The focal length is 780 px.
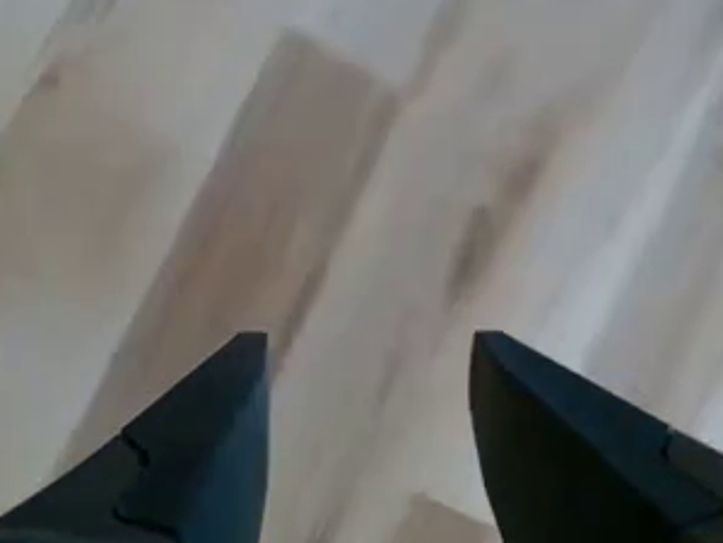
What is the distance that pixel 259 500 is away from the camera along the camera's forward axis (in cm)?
9.3

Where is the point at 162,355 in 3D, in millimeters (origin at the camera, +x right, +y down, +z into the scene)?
(-55, 23, 215)

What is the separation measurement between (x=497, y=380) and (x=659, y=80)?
0.186 metres

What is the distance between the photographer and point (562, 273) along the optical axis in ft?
0.817

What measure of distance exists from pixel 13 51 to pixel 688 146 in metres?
0.204

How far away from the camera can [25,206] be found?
197mm

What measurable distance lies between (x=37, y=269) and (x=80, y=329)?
0.065 ft

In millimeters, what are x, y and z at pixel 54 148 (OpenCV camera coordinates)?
(-80, -32, 197)

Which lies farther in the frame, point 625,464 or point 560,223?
point 560,223

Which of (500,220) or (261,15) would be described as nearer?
(261,15)

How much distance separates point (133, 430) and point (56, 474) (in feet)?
0.512

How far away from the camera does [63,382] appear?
208 millimetres

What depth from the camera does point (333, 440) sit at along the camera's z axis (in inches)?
9.23

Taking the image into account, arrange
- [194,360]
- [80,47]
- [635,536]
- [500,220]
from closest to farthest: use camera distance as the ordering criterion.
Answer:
1. [635,536]
2. [80,47]
3. [194,360]
4. [500,220]

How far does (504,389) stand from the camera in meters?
0.092

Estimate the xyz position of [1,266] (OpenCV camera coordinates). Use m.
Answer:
(-0.094, -0.001, 0.198)

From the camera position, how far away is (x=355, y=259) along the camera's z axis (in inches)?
8.94

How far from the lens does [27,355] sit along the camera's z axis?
20.4cm

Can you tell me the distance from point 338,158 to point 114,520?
170 mm

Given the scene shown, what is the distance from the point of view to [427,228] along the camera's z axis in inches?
9.15

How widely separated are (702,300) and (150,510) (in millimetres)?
243

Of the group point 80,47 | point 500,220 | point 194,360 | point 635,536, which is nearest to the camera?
point 635,536

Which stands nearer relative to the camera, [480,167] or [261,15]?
[261,15]
